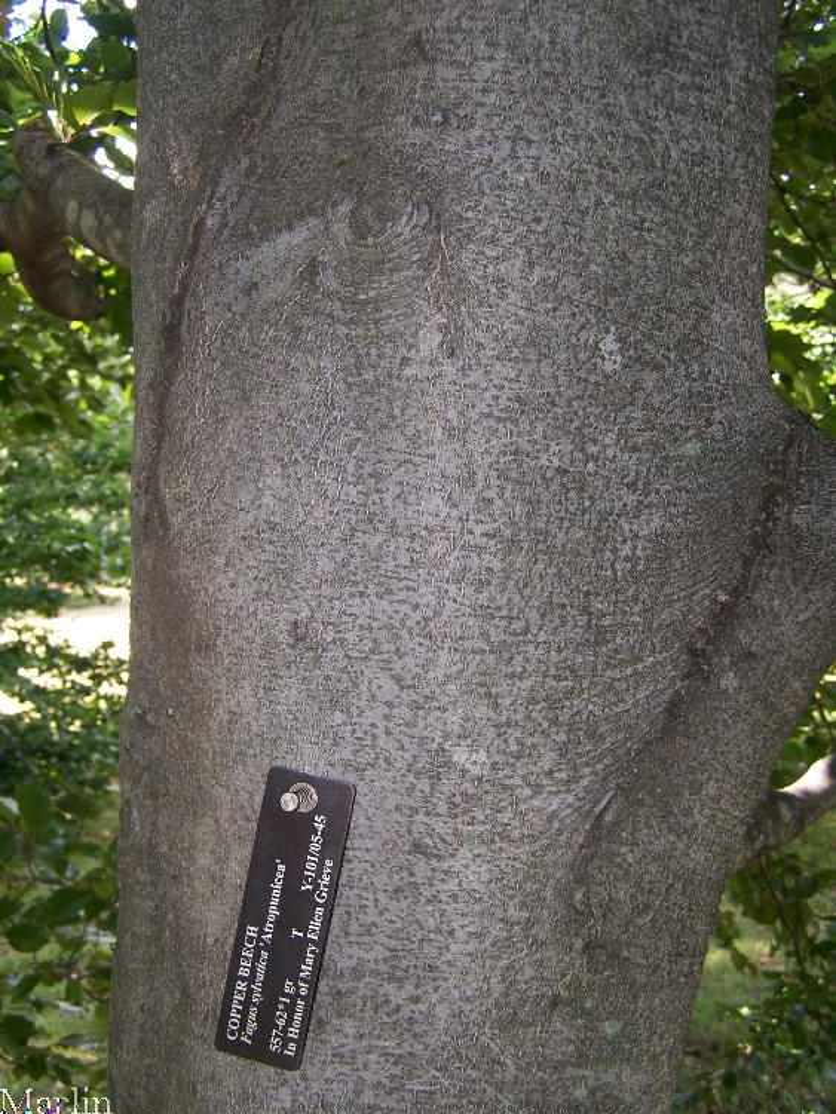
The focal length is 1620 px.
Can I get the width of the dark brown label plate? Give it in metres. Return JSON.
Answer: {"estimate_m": 0.030}
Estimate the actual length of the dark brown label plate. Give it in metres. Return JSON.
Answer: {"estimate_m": 0.100}
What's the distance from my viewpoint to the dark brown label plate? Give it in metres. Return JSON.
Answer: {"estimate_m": 0.566}
